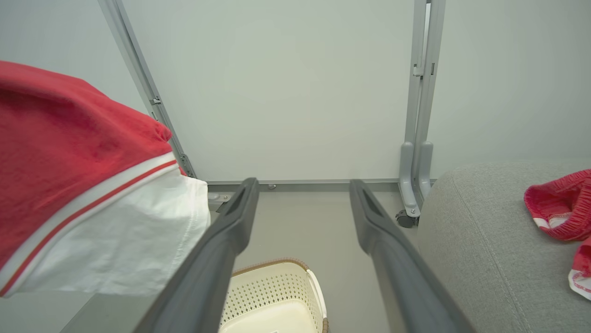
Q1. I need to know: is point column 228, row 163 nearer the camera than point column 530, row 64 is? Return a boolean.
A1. False

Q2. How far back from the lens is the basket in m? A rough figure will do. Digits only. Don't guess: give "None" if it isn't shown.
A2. 0.60

